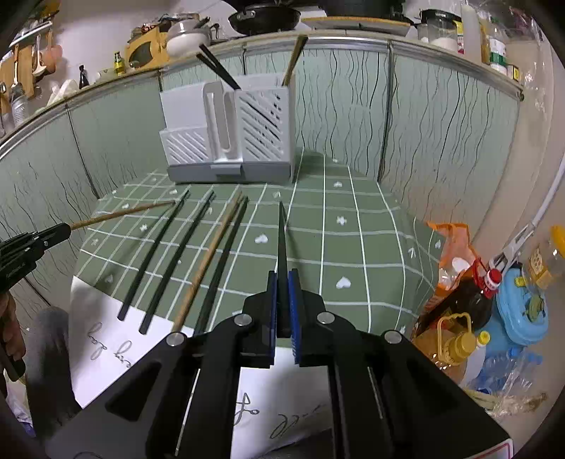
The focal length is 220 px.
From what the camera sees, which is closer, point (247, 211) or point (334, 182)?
point (247, 211)

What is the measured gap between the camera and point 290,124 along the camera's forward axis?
0.301m

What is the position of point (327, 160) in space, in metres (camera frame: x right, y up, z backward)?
(0.101, 0.139, -0.436)

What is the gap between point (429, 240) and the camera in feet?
0.926

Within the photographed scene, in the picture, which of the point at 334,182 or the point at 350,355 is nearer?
the point at 350,355

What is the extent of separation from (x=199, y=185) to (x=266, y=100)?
0.638ft

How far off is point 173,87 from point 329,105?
2.154 ft

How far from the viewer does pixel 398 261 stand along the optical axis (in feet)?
0.725

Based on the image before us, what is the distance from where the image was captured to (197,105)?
0.996ft

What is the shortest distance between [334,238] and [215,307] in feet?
0.518

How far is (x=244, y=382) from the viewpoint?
5.43 inches

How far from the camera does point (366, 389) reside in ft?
0.147

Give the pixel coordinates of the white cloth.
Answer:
(106, 348)

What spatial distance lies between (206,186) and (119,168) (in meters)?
0.620

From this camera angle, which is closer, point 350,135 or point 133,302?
point 133,302

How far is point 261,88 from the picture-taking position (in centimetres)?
26.3

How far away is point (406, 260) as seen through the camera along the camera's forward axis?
0.223 metres

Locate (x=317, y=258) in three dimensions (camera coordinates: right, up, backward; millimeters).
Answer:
(41, -36, -237)
